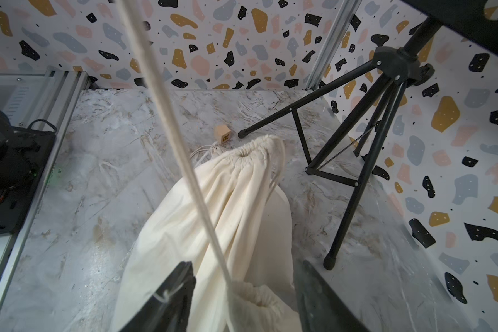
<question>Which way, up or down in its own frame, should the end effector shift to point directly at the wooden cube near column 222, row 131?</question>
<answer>down</answer>
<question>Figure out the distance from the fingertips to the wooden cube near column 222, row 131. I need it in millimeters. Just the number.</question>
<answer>373</answer>
